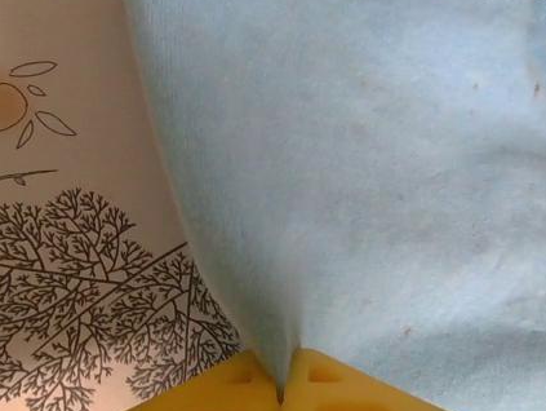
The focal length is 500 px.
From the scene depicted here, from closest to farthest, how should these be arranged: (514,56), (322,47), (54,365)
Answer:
(54,365), (322,47), (514,56)

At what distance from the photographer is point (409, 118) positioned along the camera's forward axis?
0.15 metres

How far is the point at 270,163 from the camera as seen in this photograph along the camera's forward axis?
0.14 metres

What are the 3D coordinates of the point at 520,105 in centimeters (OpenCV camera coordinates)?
(8.4, -3.4, 17.0)

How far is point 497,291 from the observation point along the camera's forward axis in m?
0.16

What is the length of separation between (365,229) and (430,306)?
0.03m

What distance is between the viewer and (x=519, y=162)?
0.550 ft

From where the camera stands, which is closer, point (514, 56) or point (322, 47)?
point (322, 47)

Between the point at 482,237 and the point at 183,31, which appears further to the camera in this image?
the point at 482,237

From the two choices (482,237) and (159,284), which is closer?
(159,284)

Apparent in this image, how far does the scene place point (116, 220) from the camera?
0.432 ft

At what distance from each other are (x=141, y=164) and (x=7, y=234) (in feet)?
0.12

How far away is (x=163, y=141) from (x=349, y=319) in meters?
0.07

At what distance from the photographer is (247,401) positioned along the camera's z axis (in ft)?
0.24

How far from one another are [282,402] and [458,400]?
10.1 cm

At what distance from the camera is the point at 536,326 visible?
0.532ft

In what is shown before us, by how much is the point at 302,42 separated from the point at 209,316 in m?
0.08

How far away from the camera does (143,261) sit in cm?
13.4

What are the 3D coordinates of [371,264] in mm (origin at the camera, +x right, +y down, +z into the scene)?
(28, 17, 145)

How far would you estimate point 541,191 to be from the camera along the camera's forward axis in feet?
0.55

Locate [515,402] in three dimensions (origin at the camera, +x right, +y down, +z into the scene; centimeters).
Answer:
(7.6, 6.1, 15.8)

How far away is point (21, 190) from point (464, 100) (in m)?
0.13

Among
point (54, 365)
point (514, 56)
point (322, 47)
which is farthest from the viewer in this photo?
point (514, 56)
